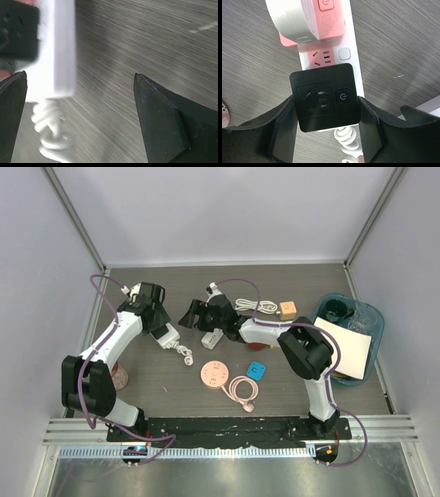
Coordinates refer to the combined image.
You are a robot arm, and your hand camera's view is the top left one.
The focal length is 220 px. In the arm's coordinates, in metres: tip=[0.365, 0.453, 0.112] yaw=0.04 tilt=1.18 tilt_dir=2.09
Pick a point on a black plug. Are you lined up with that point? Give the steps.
Black plug: at (10, 30)
Where the gripper would land if lowered vertically: (148, 76)
Error right in the picture: about -0.071 m
Error up in the picture: about 0.041 m
Picture right, in the arm's axes = (cos(yaw), sin(yaw)) = (cos(0.04), sin(0.04)) = (0.999, 0.040)
Picture up, in the arm's axes = (-sin(yaw), cos(yaw)) = (-0.040, 0.999)
Move = error right * picture right + error up * picture up = -0.071 * (0.999, 0.040) + 0.041 * (-0.040, 0.999) = (-0.073, 0.038) m
Target = tip + move = (0.365, 0.453) + (-0.073, 0.038) = (0.292, 0.491) m
Distance to move = sqrt((-0.073)^2 + 0.038^2) = 0.082 m
Lined up (within 0.02 m)? 0.082 >= 0.02, so no
